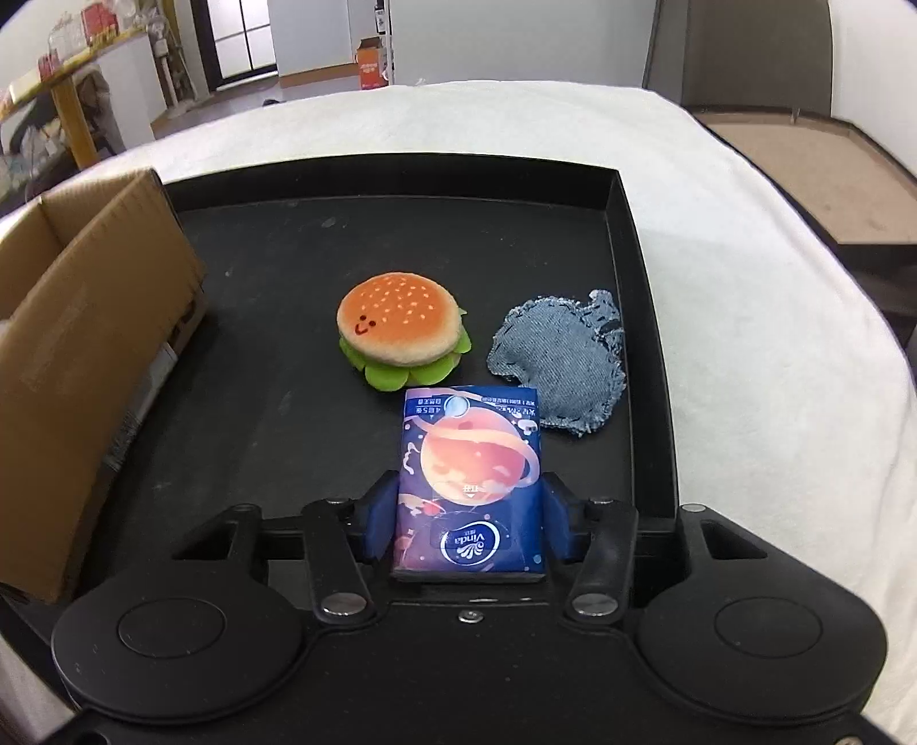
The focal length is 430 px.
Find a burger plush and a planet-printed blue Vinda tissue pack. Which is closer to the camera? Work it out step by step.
Burger plush: pixel (399, 321), depth ~ 15.9 cm
Planet-printed blue Vinda tissue pack: pixel (469, 490), depth ~ 11.5 cm
Depths: 11.5 < 15.9
Answer: planet-printed blue Vinda tissue pack
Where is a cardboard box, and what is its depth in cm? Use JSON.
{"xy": [106, 360], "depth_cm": 12.9}
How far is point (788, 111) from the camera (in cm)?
41.8
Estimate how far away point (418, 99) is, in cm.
42.2
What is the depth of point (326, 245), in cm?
23.5
